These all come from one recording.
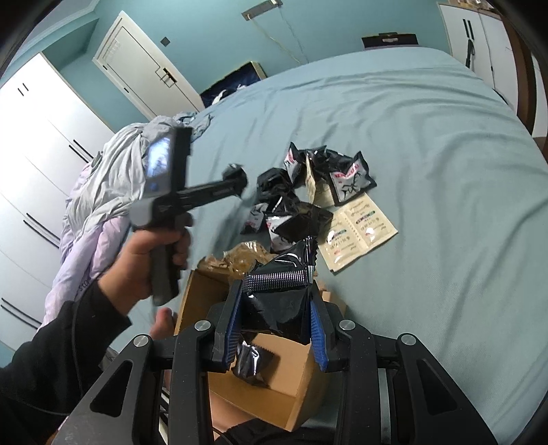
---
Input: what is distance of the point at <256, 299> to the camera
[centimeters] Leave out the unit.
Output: 10.9
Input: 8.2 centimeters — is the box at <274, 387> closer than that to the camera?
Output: No
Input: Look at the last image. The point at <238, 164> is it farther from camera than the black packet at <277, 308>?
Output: Yes
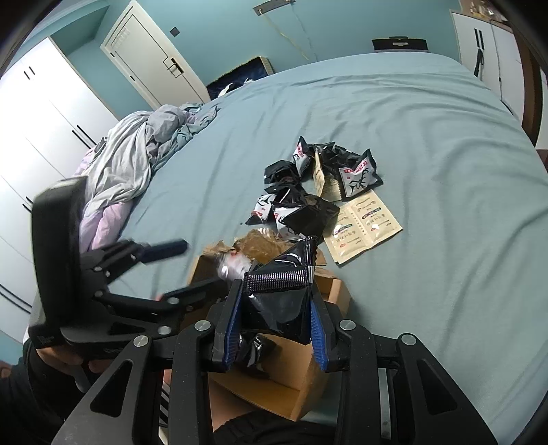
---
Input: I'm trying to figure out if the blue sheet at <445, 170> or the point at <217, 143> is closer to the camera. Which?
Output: blue sheet at <445, 170>
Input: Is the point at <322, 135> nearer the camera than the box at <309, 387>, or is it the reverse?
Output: box at <309, 387>
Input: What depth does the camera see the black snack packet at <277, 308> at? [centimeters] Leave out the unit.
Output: 10.7
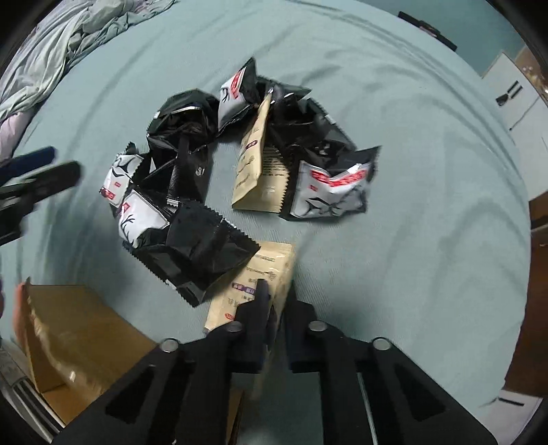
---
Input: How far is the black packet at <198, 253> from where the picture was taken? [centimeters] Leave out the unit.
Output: 9.5
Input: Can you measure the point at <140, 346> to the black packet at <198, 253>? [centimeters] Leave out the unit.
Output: 7.8
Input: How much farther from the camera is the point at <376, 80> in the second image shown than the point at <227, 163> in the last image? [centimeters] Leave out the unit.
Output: 29.1
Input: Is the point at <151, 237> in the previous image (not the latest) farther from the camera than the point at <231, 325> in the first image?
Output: Yes
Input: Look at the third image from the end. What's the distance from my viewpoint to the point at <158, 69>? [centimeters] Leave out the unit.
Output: 147.7
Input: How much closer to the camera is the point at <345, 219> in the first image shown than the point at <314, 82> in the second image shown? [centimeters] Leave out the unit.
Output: 28.3
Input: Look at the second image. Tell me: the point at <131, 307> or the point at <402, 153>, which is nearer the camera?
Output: point at <131, 307>
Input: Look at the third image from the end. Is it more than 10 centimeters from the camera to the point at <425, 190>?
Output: Yes
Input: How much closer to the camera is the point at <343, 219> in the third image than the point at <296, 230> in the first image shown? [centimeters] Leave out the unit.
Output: 13.9
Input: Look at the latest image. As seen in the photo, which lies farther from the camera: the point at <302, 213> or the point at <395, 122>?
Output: point at <395, 122>
